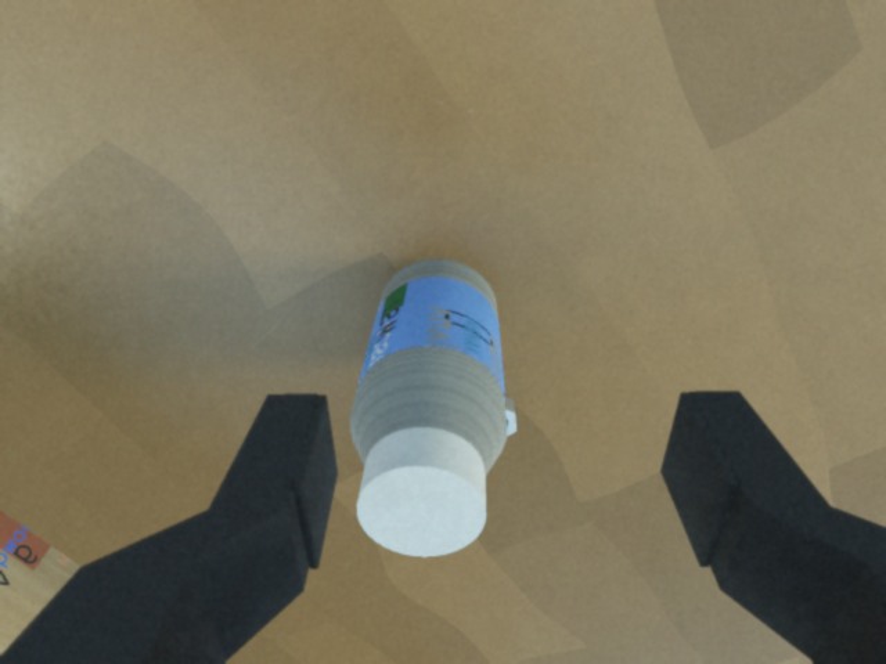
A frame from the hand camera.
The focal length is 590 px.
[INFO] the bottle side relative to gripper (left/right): left
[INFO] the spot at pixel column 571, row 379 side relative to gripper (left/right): right
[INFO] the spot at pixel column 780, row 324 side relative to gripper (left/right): right
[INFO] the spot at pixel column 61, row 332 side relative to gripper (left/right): left
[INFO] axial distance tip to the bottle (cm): 2.7
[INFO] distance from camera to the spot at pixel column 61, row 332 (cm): 22.9
